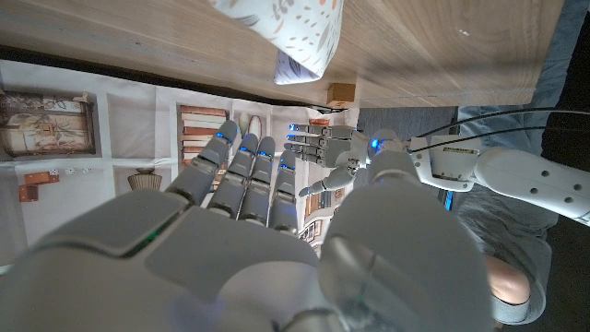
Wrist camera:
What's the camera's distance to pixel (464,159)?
The depth is 35.0 cm.
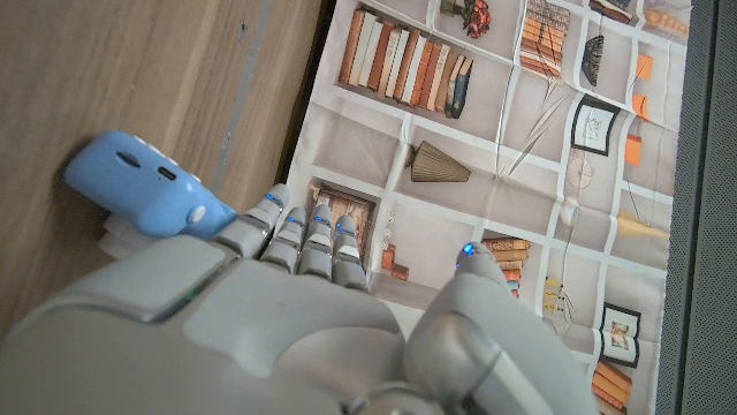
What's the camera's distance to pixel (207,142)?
The depth is 21.5 cm.
